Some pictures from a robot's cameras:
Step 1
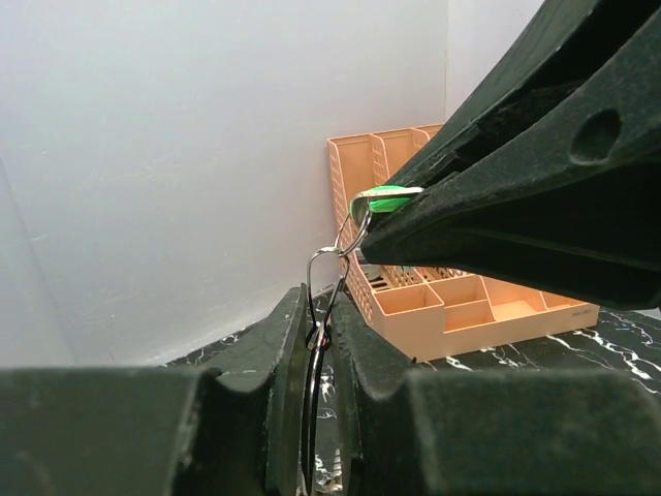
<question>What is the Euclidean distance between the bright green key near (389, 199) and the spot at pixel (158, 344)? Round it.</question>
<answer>25 in</answer>
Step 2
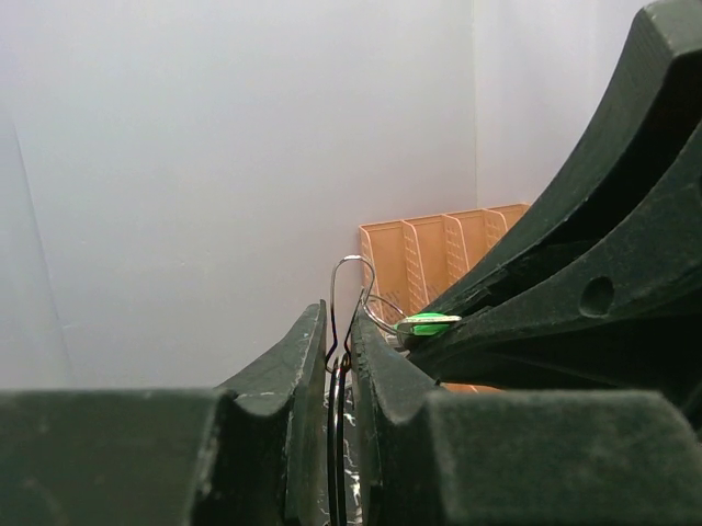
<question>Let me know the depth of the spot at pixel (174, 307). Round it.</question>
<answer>25 in</answer>
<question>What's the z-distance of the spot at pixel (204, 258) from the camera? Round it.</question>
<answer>26 in</answer>
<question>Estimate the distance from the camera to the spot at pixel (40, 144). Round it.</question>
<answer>21 in</answer>
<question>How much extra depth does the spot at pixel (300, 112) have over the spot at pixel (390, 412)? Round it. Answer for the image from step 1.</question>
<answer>26 in</answer>
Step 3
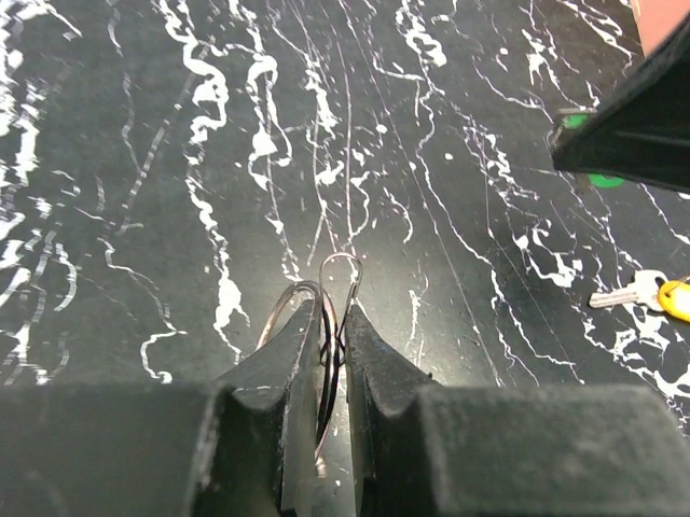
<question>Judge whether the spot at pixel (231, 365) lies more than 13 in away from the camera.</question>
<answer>no</answer>
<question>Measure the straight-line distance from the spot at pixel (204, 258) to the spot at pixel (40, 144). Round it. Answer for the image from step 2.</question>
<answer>10 in</answer>
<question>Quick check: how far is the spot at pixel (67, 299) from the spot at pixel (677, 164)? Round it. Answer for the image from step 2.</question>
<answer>25 in</answer>
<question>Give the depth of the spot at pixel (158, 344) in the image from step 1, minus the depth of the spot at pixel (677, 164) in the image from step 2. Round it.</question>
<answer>23 in</answer>
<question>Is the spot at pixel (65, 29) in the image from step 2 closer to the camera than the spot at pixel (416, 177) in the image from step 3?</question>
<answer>no</answer>
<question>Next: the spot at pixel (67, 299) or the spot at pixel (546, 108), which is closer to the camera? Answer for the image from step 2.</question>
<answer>the spot at pixel (67, 299)</answer>
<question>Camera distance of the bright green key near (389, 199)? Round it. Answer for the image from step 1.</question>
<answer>4 in</answer>
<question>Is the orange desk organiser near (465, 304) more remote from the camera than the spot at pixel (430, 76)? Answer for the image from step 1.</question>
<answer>no</answer>
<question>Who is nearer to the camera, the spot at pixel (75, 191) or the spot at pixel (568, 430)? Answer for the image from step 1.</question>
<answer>the spot at pixel (568, 430)</answer>
